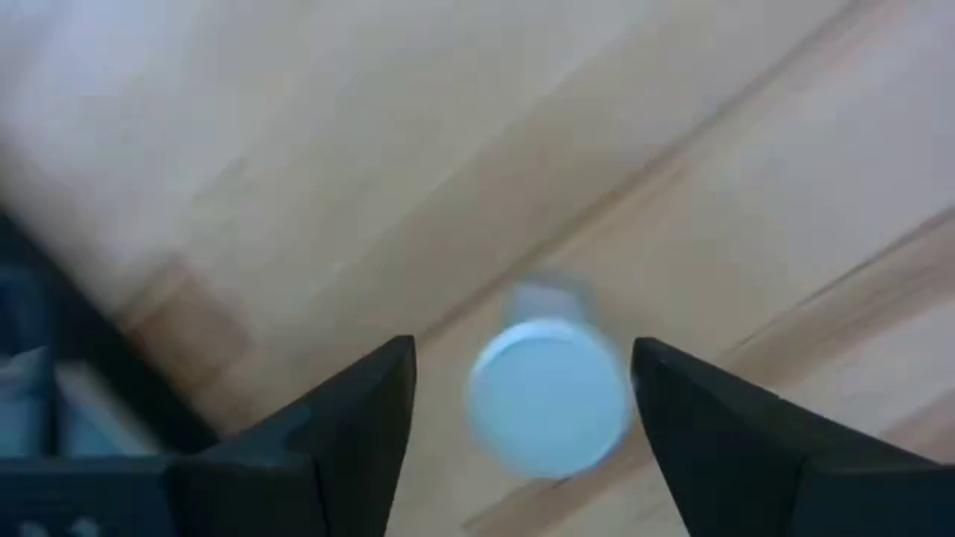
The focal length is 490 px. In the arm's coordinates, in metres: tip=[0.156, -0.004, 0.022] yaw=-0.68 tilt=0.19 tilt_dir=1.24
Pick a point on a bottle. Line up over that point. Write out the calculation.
Bottle: pixel (545, 396)
Going straight down, the gripper lands at: (526, 358)
Error right in the image ≈ 0.003 m
Error up in the image ≈ 0.001 m
Image right, in the arm's axes = (cos(yaw), sin(yaw)) = (cos(-0.68), sin(-0.68)) = (0.778, -0.629)
Image up, in the arm's axes = (-sin(yaw), cos(yaw)) = (0.629, 0.778)
Move = error right × image right + error up × image up = 0.003 × (0.778, -0.629) + 0.001 × (0.629, 0.778) = (0.003, -0.001) m
New position = tip + move = (0.156, -0.004) + (0.003, -0.001) = (0.159, -0.005) m
Distance to move = √(0.003² + (-0.001)²) = 0.003 m
Lined up to begin with (within 0.02 m)? 0.003 < 0.02, so yes
